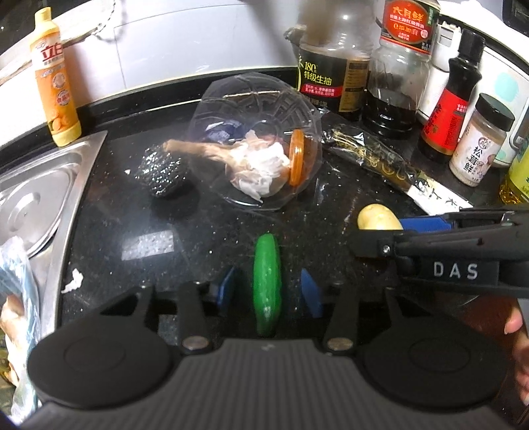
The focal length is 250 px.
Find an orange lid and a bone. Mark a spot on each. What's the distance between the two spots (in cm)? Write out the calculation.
Orange lid: at (296, 157), depth ≈ 17.6 cm
Bone: at (195, 149), depth ≈ 16.8 cm
Gap in the image plane ≈ 7.3 cm
Depth gap = 17.6 − 16.8 = 0.8 cm
Straight-line distance = √(gap in the image plane² + depth gap²) = √(7.3² + 0.8²) = 7.3 cm
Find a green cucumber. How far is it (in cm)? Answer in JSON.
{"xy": [267, 282], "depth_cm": 13.8}
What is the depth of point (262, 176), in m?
0.17
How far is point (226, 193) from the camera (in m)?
0.21
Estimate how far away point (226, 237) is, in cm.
19.7
